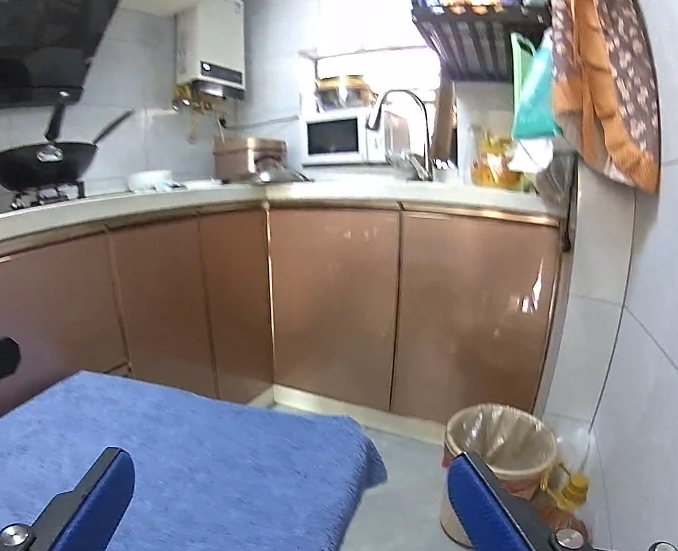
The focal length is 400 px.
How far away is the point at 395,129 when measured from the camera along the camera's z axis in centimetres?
157.4

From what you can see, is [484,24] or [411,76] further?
[411,76]

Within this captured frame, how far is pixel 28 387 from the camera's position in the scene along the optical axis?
57.2 centimetres

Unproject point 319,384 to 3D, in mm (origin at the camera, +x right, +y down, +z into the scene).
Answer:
(-65, 375, 1333)

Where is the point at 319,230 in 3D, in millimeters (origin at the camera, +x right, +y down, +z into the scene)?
(-58, -138, 1219)

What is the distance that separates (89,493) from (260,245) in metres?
1.228

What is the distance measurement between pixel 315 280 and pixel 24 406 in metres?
0.911

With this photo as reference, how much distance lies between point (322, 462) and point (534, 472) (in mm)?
499

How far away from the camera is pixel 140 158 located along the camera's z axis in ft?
4.642

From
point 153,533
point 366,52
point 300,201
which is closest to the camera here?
point 153,533

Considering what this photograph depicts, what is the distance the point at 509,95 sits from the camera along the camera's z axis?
4.506ft

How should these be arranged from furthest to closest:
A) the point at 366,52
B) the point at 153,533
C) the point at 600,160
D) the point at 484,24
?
the point at 366,52, the point at 484,24, the point at 600,160, the point at 153,533

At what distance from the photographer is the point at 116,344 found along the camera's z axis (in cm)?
78.4

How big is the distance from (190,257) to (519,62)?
980mm

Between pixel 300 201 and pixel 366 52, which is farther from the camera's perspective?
pixel 366 52

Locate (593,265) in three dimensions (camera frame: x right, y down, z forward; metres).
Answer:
(0.561, -0.045, 0.746)

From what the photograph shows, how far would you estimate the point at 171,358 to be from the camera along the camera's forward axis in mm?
949

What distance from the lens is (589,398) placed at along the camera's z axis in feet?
2.583

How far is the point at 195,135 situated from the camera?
167.6cm

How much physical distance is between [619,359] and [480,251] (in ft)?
1.528

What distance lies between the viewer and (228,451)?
0.458 meters

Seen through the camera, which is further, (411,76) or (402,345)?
(411,76)

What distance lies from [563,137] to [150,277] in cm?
95.9
